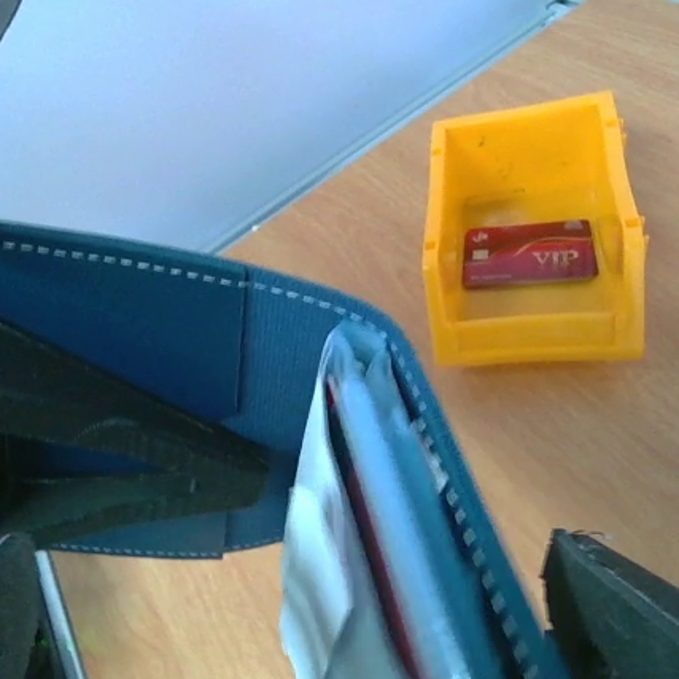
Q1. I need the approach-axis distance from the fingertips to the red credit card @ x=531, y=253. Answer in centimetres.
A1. about 36.2 cm

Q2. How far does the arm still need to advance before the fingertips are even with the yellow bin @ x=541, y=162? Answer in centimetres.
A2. about 39.9 cm

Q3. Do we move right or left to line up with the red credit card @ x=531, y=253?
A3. right

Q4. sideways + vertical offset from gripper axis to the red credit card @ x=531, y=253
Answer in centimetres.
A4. right 17.3 cm; down 6.1 cm

